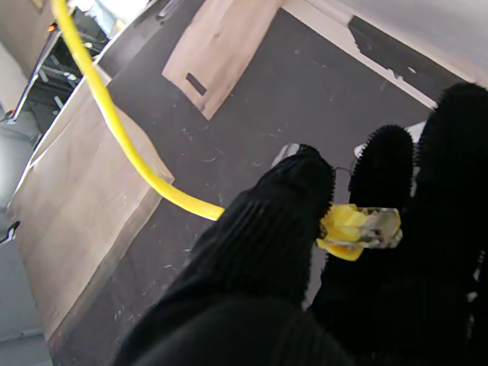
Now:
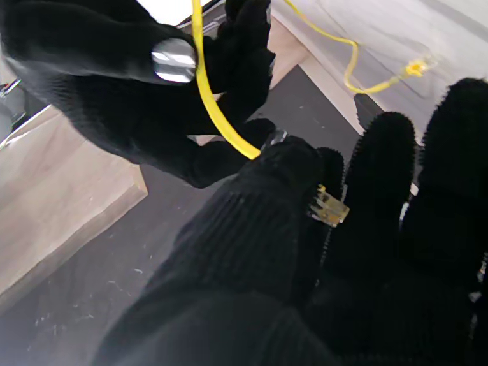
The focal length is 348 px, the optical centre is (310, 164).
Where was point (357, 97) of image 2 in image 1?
[350, 24]
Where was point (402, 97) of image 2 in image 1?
[399, 8]
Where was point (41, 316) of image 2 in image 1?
[117, 310]
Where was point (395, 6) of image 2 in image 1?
out of view
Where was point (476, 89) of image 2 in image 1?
on the gripper
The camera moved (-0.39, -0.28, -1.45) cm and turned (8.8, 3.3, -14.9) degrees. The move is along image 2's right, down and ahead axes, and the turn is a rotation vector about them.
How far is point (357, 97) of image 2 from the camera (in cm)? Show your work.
Same point in image 1: (350, 24)
Lens distortion: small
With the camera's turn undone = (350, 24) rotated by (-8.8, -3.3, 14.9) degrees = (355, 95)
Shift in x = 355 - 357 = -2 px, too small to triangulate
Depth by eye ≈ 67.2 cm
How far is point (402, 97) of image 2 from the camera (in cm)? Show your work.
Same point in image 1: (399, 8)
Lens distortion: small
With the camera's turn undone = (399, 8) rotated by (-8.8, -3.3, 14.9) degrees = (402, 93)
Shift in y = 93 - 97 = -4 px, too small to triangulate
Depth by eye ≈ 44.5 cm
